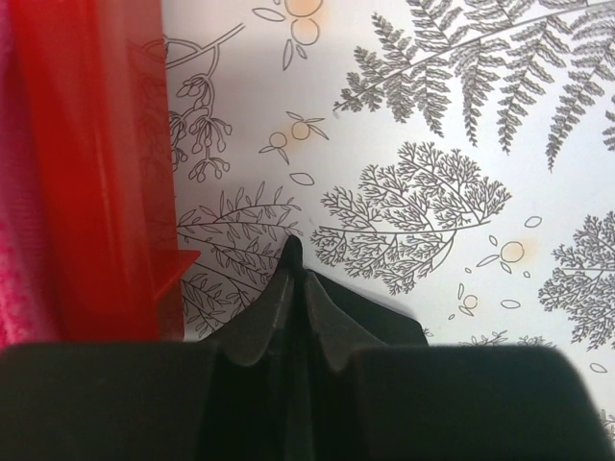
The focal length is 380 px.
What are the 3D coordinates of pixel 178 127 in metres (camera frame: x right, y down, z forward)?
(-0.045, -0.040, 0.139)

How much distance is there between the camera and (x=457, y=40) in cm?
12.9

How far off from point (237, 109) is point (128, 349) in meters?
0.12

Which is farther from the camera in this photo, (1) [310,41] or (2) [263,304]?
(1) [310,41]

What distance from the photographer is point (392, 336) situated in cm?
15.4

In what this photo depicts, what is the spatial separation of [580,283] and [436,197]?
71mm

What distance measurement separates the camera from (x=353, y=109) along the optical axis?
0.444ft

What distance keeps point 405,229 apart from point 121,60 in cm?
11.1

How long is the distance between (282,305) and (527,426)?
8.2cm

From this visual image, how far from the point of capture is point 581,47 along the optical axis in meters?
0.13

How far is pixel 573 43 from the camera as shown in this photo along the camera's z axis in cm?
12.8

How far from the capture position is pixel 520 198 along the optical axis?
0.466 ft

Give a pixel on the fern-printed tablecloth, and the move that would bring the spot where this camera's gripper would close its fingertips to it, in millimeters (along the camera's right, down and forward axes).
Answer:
(461, 144), offset (61, -51, -12)

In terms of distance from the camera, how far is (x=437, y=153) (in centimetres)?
13.9

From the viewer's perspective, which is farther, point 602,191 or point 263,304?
point 602,191

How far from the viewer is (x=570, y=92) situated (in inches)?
5.19

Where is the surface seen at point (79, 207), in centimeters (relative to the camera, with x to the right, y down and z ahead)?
(-3.8, -0.4, 6.4)

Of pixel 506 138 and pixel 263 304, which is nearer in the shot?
pixel 263 304
